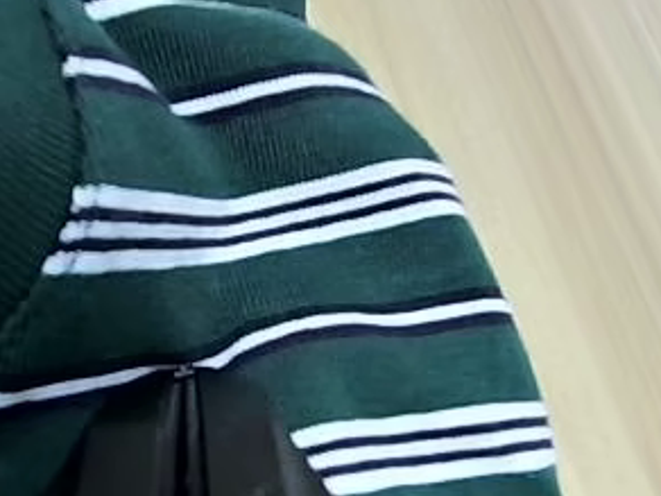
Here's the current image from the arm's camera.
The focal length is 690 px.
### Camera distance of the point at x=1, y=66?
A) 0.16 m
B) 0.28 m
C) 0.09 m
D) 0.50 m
C

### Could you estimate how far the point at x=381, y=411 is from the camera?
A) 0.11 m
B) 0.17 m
A

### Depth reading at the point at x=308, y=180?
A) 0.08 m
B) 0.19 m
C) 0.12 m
C

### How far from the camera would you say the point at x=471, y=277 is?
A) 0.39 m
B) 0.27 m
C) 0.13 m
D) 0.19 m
C

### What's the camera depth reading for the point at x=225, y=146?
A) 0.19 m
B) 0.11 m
B

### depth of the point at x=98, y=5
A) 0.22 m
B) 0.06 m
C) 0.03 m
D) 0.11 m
D

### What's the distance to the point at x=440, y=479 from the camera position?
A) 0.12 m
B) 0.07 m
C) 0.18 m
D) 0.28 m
A

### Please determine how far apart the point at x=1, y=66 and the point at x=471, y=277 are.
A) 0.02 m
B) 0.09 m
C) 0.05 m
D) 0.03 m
B

